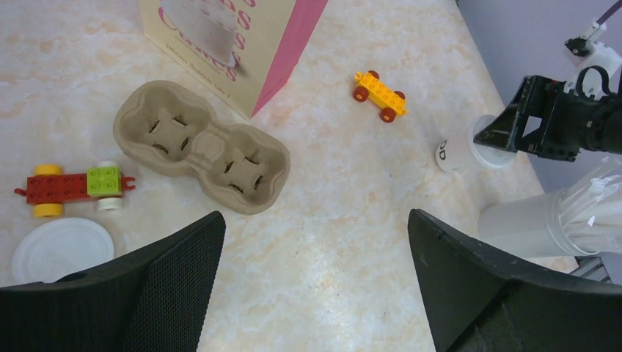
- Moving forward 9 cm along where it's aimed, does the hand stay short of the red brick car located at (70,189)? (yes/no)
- yes
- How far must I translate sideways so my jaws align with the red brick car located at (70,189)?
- left 11.6 in
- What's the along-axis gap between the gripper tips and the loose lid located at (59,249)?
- around 3.4 in
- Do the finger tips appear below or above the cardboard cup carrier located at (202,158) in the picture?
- below
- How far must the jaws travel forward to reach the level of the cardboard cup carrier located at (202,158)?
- around 7.4 in
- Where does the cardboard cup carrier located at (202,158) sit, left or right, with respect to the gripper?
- left
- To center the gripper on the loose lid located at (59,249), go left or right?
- left
